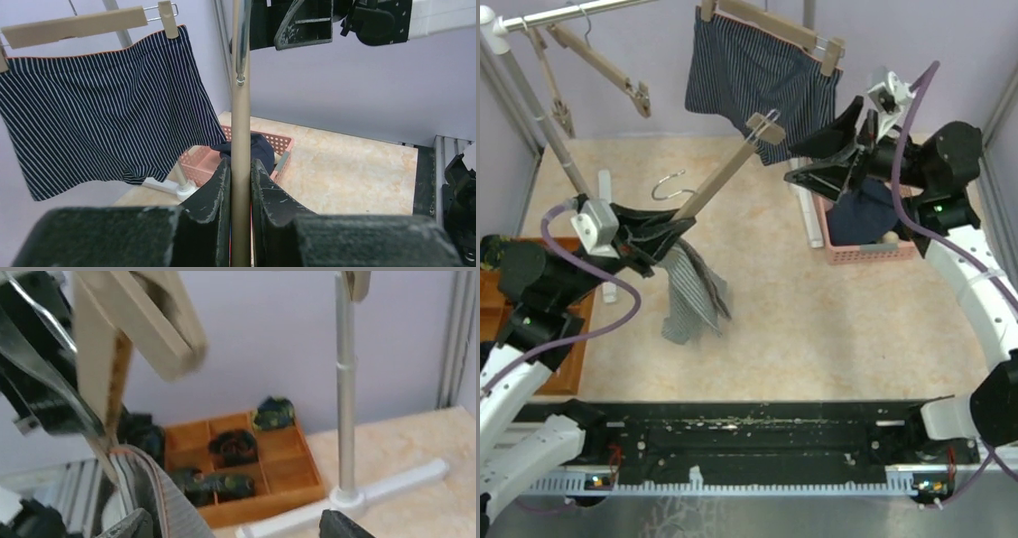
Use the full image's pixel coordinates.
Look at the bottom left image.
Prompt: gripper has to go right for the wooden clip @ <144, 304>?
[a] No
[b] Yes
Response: [a]

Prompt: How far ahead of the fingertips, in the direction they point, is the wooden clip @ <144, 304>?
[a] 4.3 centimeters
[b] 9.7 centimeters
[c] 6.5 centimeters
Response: [a]

